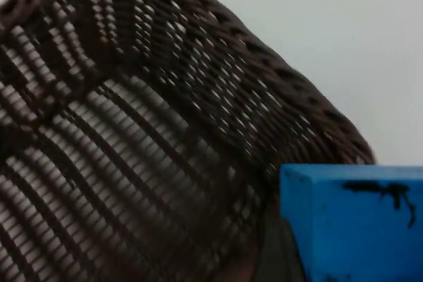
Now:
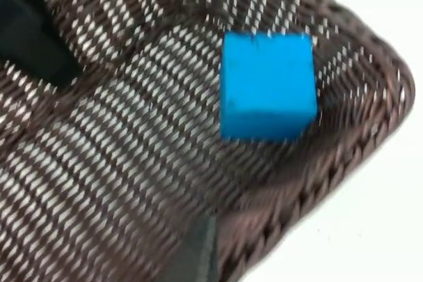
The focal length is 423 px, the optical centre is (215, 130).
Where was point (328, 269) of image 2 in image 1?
out of view
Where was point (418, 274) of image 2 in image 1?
out of view
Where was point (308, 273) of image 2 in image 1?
out of view
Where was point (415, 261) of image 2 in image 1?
out of view
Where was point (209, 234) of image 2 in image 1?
on the gripper
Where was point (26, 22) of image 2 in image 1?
out of view
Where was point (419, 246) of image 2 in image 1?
out of view
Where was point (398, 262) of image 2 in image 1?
out of view
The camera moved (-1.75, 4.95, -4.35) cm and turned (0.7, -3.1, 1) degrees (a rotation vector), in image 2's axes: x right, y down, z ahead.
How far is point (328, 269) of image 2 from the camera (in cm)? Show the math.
Same point in image 1: out of view, so can't triangulate
Depth ≈ 37.3 cm
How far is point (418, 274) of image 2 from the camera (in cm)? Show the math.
Same point in image 1: out of view, so can't triangulate
Depth ≈ 37.3 cm
